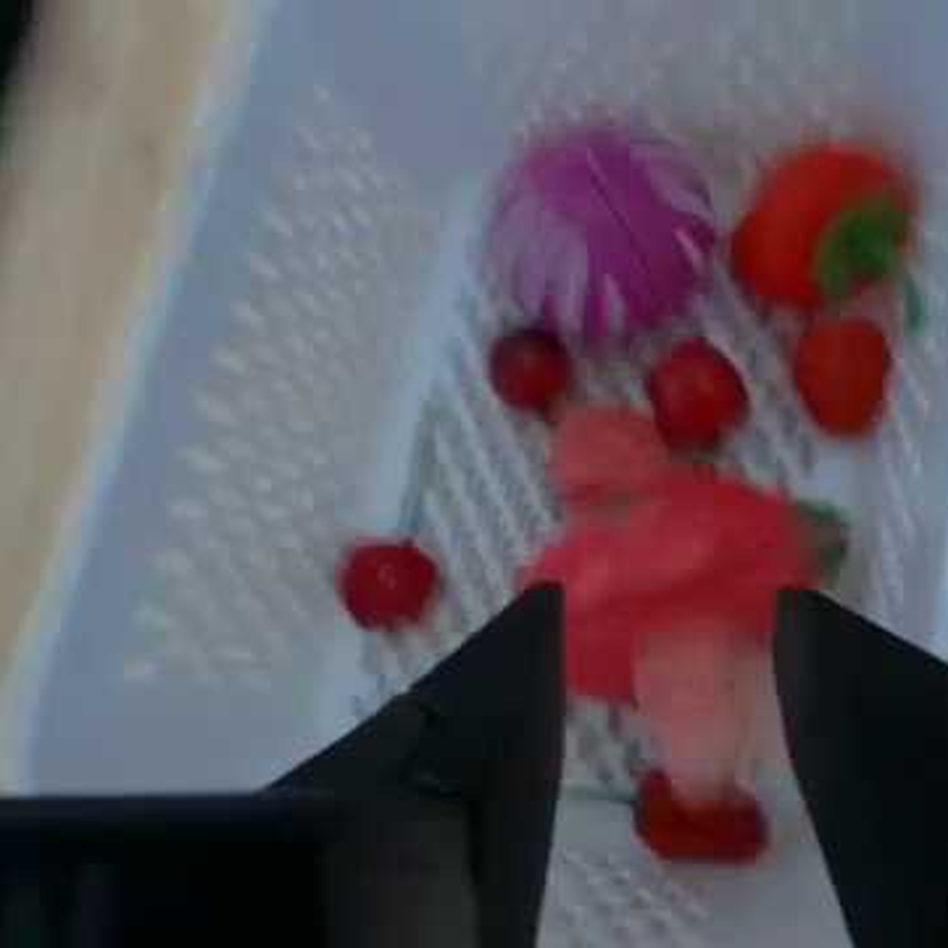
The end effector reaches the white perforated basket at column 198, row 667 with its fingertips after moving 10.3cm left, 5.3cm down and 7.5cm forward.
Horizontally, the red cherry at column 391, row 578 is offset from the gripper to the left.
With the gripper as reference, the fruit at column 696, row 385 sits to the right.
